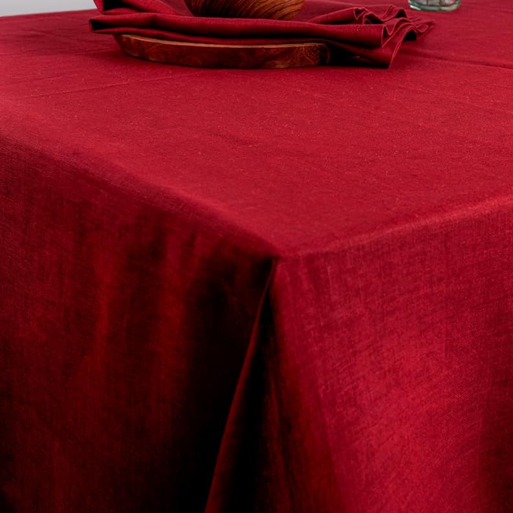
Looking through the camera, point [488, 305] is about 1033 mm away.
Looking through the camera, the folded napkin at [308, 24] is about 1396 mm away.
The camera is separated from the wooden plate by 1373 mm.
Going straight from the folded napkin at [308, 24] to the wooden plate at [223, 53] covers 85 mm.
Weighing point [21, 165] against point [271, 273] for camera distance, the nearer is point [271, 273].
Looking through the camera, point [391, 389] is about 989 mm away.
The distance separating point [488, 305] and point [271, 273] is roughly 169 mm.
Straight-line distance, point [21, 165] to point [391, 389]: 339 mm.
